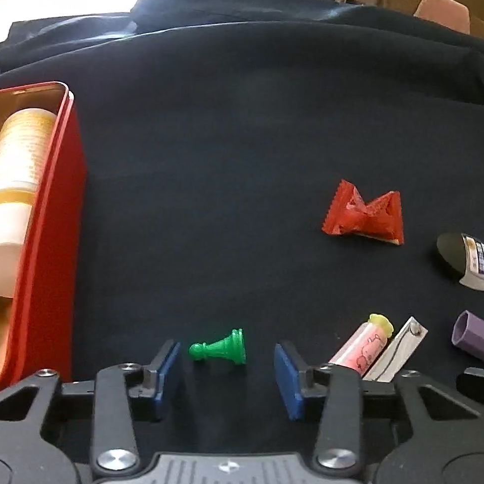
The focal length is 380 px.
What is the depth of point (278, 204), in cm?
23.2
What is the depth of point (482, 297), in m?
0.205
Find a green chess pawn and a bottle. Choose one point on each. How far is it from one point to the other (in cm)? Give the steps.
Green chess pawn: pixel (230, 349), depth ≈ 16.5 cm
Bottle: pixel (24, 138), depth ≈ 17.3 cm
Offset across the image ≈ 15.1 cm
Depth offset = 17.3 - 16.5 = 0.8 cm
Straight-line distance = sqrt(offset across the image^2 + depth offset^2) = sqrt(15.1^2 + 0.8^2) = 15.1 cm
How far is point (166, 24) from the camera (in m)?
0.352
